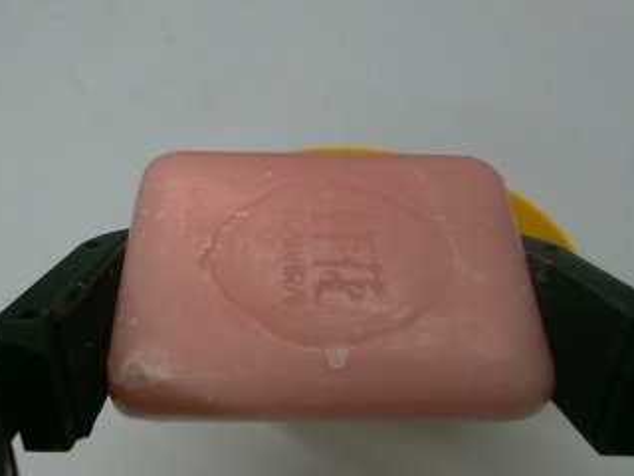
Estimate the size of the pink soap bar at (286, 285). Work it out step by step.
True span ≈ 7.2 cm
Edge pixels: (121, 285), (529, 285)
Span in the image = 529 − 121 = 408 px
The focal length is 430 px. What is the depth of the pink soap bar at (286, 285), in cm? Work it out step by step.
Distance = focal length × true span ÷ span in the image = 430 × 7.2 ÷ 408 = 7.6 cm
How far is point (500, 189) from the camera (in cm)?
8.4
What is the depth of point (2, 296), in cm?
22.4
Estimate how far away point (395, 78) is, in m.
0.251
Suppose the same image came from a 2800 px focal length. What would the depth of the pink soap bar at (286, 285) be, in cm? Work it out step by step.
Distance = focal length × true span ÷ span in the image = 2800 × 7.2 ÷ 408 = 49.4 cm
